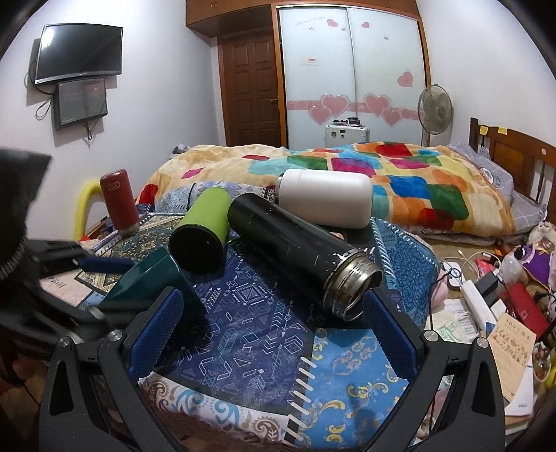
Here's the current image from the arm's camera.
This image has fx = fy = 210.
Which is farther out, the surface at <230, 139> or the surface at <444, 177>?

the surface at <230, 139>

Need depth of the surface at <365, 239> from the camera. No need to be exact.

28 cm

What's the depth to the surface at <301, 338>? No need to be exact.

16 cm

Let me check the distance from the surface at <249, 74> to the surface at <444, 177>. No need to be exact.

258 cm

